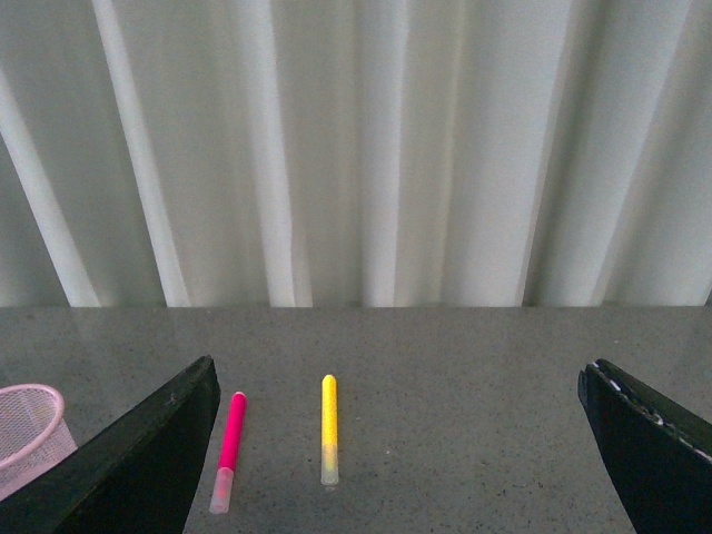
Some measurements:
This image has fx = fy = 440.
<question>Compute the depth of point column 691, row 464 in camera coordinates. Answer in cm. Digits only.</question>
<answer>7.0</answer>
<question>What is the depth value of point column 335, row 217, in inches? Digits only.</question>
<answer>23.9</answer>
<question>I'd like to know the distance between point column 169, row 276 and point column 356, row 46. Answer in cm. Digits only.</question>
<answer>39.2</answer>
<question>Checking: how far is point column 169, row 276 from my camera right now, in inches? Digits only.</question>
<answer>24.5</answer>
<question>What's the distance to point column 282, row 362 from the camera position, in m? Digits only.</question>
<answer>0.544</answer>
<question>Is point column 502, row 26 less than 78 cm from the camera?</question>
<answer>Yes.</answer>
